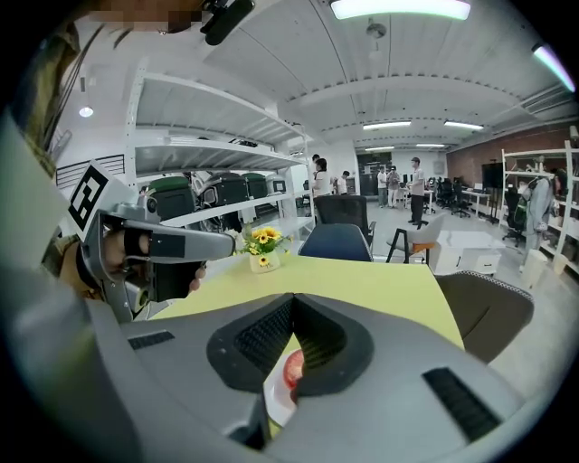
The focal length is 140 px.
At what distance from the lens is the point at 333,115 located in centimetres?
286.5

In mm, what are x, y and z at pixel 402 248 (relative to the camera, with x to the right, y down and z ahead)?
(1051, 196, 1103)

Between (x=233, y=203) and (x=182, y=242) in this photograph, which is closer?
(x=182, y=242)

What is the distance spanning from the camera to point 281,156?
52.76 inches

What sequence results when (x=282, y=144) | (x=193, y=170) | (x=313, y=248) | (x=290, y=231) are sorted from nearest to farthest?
(x=313, y=248), (x=193, y=170), (x=290, y=231), (x=282, y=144)

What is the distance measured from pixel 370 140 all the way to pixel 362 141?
13.02 inches

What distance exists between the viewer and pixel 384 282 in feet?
1.209

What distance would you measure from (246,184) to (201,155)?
0.419 m

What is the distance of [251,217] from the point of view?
4.060 m

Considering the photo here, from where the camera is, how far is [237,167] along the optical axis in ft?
4.920

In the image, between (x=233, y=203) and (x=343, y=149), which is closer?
(x=233, y=203)

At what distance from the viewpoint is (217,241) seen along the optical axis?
0.120 m

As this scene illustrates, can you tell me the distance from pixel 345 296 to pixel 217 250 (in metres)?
0.366

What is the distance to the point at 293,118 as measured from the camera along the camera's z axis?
2614mm

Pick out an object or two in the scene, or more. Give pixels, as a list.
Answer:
- apple (294, 370)

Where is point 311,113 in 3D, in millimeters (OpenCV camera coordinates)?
(462, -2801, 2752)

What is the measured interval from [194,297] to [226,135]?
1.711 metres

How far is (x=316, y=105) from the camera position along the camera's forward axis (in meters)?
2.396
